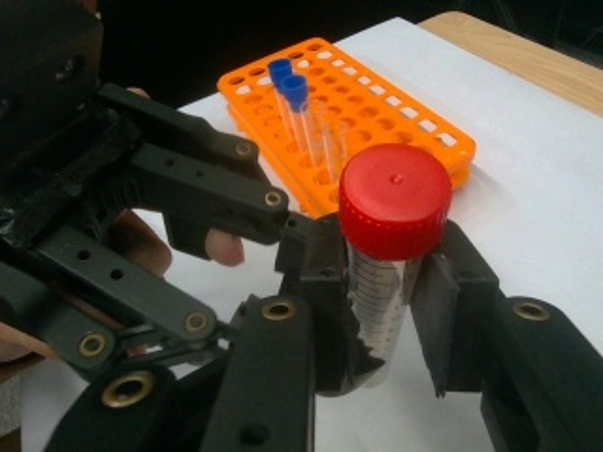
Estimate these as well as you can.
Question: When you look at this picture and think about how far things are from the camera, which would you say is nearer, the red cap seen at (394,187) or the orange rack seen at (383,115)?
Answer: The red cap is closest.

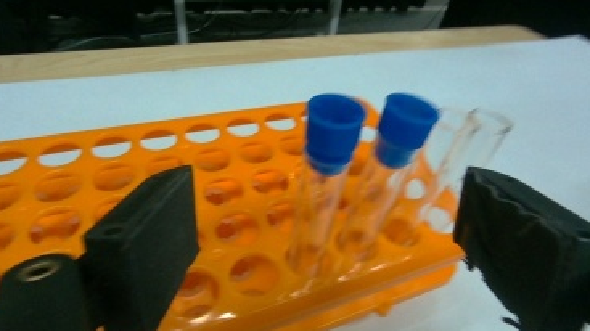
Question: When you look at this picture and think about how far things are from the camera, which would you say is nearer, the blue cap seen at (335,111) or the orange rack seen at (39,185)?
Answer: The blue cap is closest.

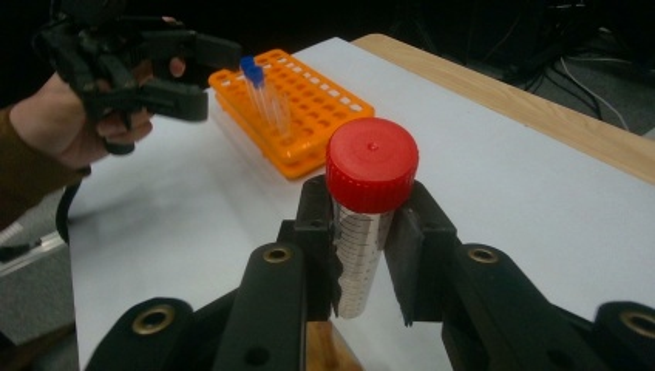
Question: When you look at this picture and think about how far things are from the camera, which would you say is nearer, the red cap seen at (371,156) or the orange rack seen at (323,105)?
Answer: The red cap is closest.

